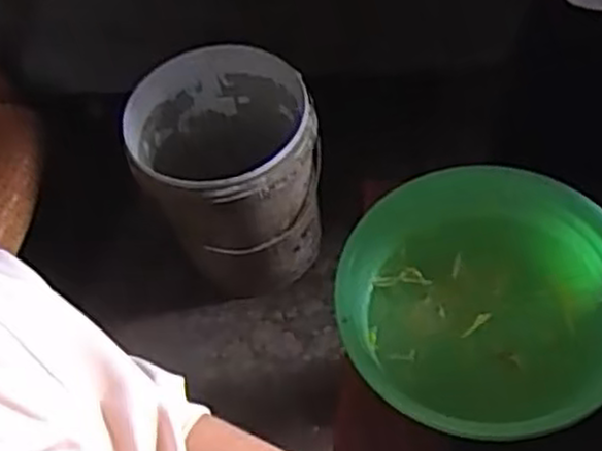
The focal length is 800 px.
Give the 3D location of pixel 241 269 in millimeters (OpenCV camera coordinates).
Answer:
(-105, 79, 1436)

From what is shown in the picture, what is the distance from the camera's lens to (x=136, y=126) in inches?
53.34

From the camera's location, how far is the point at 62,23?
161.5cm

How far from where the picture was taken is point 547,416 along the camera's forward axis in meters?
0.55

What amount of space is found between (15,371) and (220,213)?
985 mm

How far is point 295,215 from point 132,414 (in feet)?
3.38

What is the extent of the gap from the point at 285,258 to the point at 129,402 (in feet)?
3.56

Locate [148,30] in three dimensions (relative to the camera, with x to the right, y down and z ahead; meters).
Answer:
(-0.289, -0.372, 1.561)

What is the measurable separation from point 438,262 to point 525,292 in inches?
3.09

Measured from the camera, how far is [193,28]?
1.54 m

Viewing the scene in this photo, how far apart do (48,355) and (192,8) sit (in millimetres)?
1248

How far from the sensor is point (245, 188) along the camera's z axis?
1219mm

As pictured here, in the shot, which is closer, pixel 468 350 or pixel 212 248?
pixel 468 350

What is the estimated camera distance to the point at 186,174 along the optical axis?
4.158ft

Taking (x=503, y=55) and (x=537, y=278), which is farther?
(x=503, y=55)

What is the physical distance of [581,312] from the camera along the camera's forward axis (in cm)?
63.2

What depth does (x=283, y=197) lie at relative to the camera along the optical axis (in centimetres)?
128.6

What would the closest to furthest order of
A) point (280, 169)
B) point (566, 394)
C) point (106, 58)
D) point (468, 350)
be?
point (566, 394) < point (468, 350) < point (280, 169) < point (106, 58)

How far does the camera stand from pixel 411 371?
629mm

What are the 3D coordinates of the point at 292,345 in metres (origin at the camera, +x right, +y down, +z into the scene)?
(-0.015, 0.218, 1.448)

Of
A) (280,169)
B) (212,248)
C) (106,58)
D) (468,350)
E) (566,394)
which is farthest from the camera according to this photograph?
(106,58)

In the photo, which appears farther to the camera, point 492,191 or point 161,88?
point 161,88

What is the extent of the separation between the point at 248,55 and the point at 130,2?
0.923 feet
